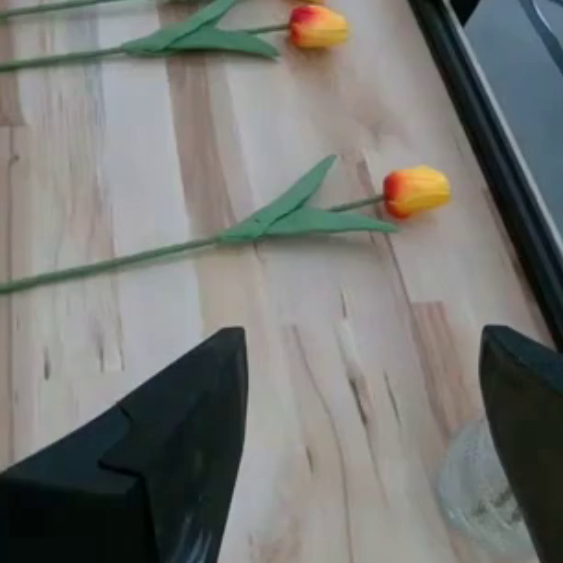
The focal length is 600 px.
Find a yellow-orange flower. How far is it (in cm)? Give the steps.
Location: (418, 192)
Opposite edges: (385, 199), (446, 178)
Size in pixels = sqrt((446 - 385)^2 + (199 - 178)^2) = 65 px
Physical size ≈ 4.3 cm
Depth = focal length * physical size / size in pixels = 600 * 4.3 / 65 = 39.7 cm
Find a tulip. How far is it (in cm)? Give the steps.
Location: (321, 28)
Opposite edges: (289, 26), (348, 26)
Size in pixels = 348 - 289 = 59 px
Physical size ≈ 4.6 cm
Depth = focal length * physical size / size in pixels = 600 * 4.6 / 59 = 46.8 cm
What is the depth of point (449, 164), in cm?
45.1
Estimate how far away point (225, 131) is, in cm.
40.8
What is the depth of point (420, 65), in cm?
50.0
